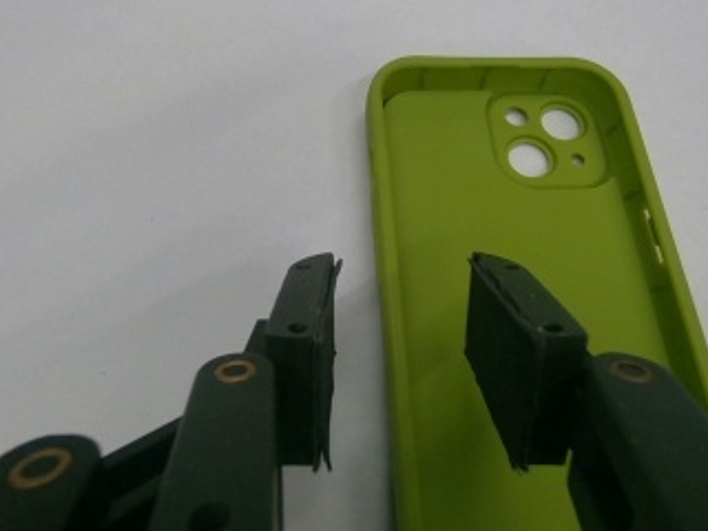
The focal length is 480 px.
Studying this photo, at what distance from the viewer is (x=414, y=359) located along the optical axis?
4.62 inches

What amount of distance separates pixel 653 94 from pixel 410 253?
10.2 cm

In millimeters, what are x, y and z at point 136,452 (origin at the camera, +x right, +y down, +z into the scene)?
(-29, 25, 63)

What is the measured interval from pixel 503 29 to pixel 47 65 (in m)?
0.15

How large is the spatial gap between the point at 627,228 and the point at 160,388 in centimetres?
12.9

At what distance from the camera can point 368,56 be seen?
0.504ft

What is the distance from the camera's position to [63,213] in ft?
0.42

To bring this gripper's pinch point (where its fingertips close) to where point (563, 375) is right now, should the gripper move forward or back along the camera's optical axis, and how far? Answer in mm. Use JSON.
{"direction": "back", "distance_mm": 44}

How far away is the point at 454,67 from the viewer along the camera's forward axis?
14.1 cm

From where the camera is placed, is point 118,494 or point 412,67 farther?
point 412,67

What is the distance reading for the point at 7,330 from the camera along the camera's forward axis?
11.5 centimetres

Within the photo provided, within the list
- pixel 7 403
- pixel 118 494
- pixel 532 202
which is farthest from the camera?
pixel 532 202

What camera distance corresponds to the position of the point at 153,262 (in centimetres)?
12.3

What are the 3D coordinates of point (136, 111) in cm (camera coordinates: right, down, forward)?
(-6.4, -4.5, 14.0)

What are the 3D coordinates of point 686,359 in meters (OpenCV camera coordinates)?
(0.081, 0.023, 0.116)

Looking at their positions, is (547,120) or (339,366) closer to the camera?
(339,366)

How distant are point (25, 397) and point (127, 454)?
0.07 m

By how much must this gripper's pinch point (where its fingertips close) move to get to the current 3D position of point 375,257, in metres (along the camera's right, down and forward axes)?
(-0.004, -0.009, 0.014)

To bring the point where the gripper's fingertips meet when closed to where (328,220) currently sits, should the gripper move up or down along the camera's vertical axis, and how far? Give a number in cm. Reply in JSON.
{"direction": "up", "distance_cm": 2.0}

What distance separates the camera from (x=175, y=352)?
0.378ft

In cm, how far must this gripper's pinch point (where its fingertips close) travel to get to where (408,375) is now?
1.9

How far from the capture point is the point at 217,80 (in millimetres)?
147

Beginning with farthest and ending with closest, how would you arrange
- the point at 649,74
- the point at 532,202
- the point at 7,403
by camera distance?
the point at 649,74, the point at 532,202, the point at 7,403

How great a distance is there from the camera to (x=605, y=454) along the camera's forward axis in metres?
0.06

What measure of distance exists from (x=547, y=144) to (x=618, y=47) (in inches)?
2.06

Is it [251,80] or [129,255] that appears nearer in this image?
[129,255]

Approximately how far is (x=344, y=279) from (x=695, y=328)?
8.7 cm
